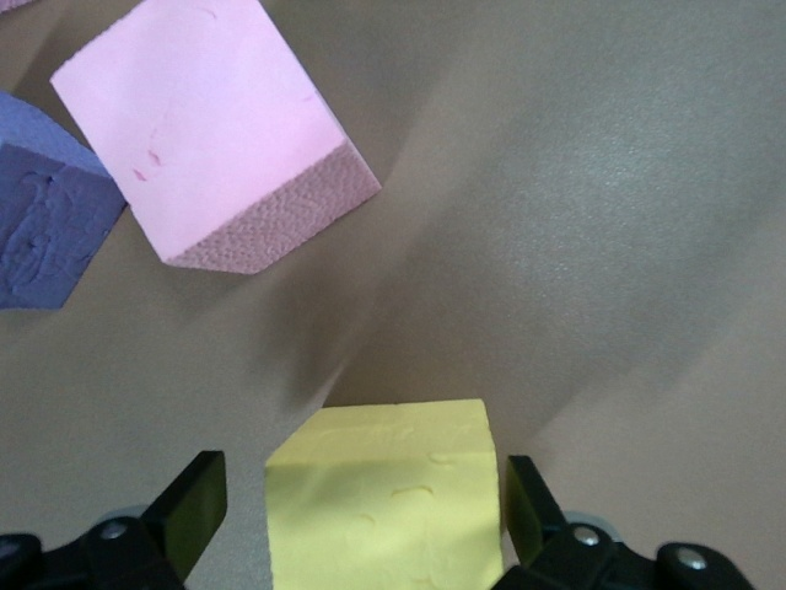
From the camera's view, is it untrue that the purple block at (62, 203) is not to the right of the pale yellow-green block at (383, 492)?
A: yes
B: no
B
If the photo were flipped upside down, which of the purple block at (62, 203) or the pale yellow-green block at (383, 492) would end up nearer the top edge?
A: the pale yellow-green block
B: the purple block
A
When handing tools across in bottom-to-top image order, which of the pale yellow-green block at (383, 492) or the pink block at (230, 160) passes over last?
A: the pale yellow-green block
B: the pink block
B
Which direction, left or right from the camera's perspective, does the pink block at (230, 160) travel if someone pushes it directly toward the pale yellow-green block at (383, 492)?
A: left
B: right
B
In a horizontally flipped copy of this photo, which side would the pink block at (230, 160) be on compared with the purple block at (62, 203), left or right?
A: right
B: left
B
